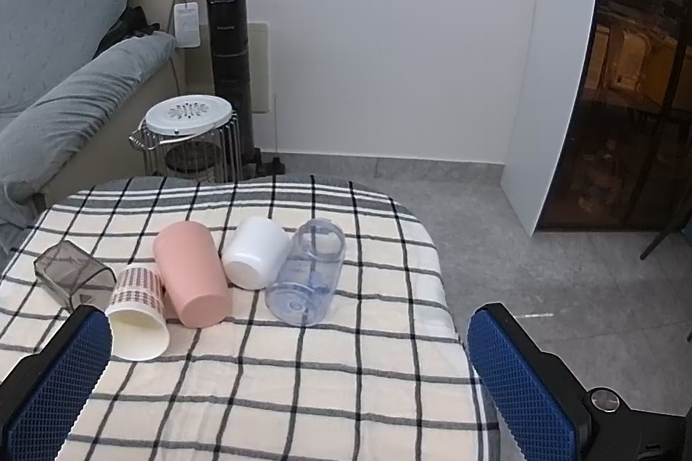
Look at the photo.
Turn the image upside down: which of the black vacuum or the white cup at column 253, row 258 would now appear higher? the white cup
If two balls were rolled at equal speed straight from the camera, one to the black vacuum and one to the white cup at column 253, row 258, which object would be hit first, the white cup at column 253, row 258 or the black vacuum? the white cup
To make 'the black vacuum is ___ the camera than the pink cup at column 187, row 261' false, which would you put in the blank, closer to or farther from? closer to
